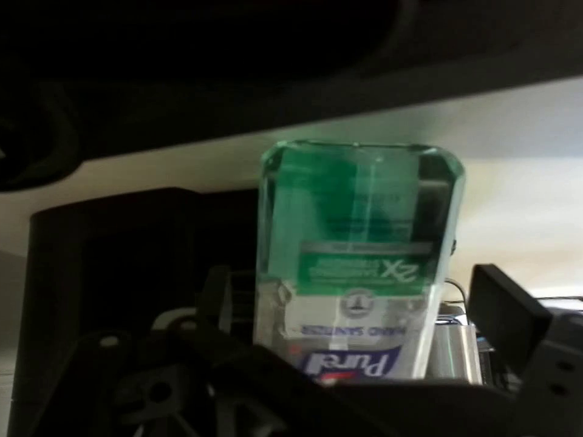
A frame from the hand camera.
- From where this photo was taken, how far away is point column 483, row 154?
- 7.5 inches.
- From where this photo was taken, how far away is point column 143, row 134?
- 3.8 inches.
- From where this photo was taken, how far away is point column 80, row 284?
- 9.2 inches.
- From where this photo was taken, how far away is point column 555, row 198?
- 9.7 inches.
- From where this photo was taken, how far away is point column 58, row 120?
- 3.2 inches.
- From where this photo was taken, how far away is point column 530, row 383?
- 3.5 inches.
